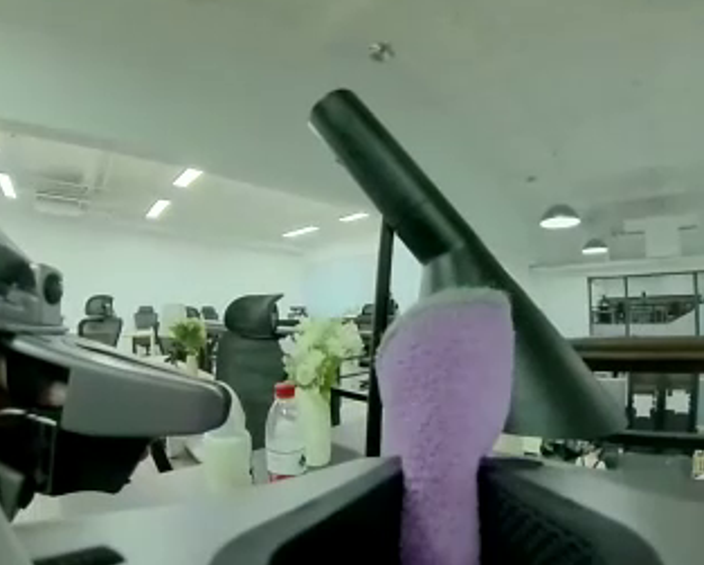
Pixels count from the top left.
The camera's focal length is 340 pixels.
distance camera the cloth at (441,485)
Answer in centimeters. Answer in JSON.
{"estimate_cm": 9.0}
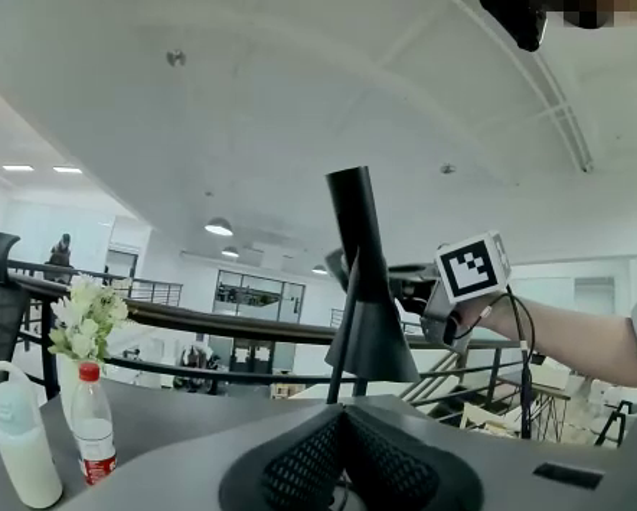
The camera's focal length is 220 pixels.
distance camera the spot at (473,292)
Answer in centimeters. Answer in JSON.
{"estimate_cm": 20.3}
